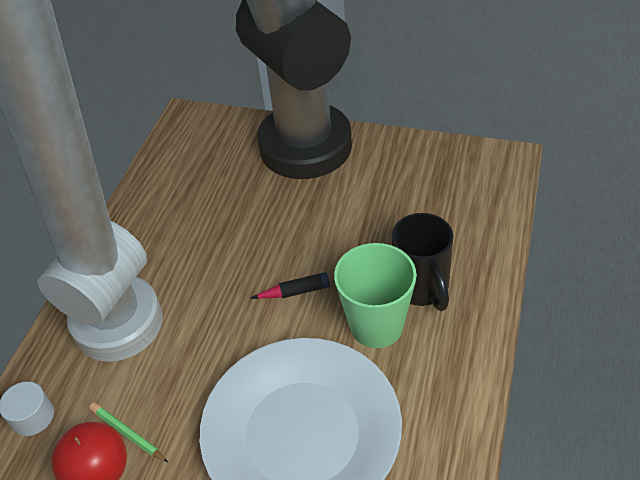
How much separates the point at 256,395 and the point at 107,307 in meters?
0.181

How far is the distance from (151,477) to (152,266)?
27.7 cm

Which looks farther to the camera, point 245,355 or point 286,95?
point 286,95

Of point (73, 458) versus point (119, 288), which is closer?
point (73, 458)

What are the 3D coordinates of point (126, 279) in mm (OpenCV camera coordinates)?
(-205, 42, 815)

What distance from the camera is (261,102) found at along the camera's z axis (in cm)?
242.7

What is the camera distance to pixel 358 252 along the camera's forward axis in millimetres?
832

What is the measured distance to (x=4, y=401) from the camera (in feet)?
2.644

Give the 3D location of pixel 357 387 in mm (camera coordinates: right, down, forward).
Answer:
(40, 156, 813)

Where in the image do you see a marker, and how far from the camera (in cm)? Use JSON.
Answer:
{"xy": [296, 287], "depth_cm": 89.9}

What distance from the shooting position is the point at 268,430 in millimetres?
796

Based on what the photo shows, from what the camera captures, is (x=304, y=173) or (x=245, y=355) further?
(x=304, y=173)

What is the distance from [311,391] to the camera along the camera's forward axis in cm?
82.2

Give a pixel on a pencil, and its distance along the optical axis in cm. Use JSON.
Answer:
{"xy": [126, 431], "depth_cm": 80.1}

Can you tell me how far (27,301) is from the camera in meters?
1.972

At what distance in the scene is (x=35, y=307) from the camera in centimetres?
195.7

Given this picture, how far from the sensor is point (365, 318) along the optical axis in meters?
0.800

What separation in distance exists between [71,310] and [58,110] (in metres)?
0.275

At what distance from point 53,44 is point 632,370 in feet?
4.968
